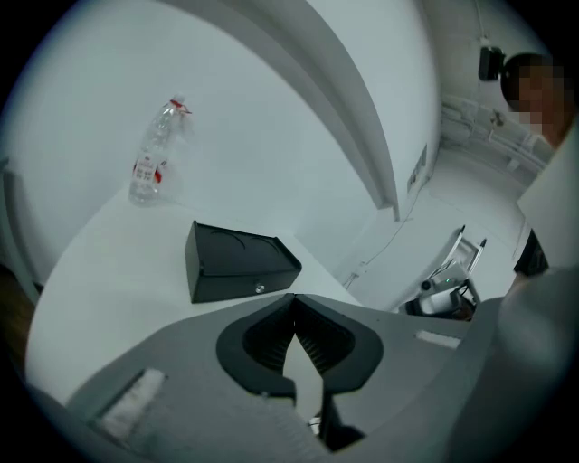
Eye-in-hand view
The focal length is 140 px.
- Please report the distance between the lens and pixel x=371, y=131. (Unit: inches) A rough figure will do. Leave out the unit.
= 20
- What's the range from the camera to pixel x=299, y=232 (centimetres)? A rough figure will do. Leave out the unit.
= 82
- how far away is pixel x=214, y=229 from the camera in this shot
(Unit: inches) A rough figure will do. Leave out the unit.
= 11
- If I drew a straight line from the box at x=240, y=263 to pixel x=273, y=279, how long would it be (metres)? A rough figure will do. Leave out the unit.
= 0.09
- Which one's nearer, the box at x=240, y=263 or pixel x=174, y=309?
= pixel x=174, y=309
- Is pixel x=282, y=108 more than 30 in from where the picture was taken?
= No
